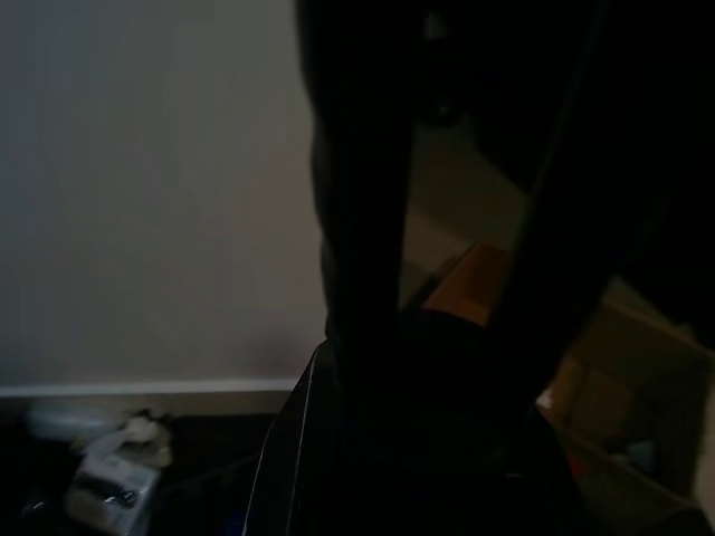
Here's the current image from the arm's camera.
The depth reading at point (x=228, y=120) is 16.2 inches.
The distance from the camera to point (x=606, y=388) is 34.4 inches.
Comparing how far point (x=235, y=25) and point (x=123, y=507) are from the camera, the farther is point (x=123, y=507).
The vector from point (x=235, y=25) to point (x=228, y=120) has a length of 3.3 inches.
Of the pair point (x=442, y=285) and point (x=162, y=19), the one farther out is point (x=442, y=285).
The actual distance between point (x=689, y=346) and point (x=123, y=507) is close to 37.3 inches.
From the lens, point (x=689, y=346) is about 30.0 inches away.
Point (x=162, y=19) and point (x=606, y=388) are 36.7 inches apart.
